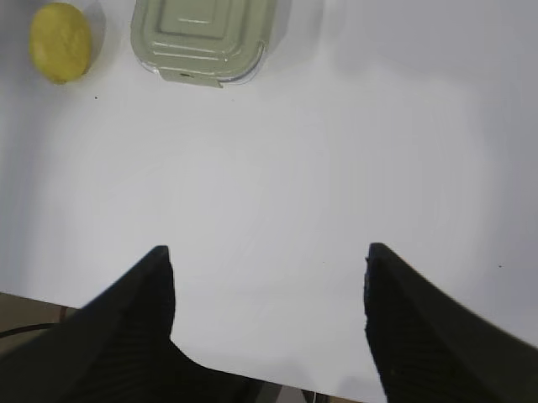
The separation between the fingertips and the lunch box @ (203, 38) measures 22.5cm.
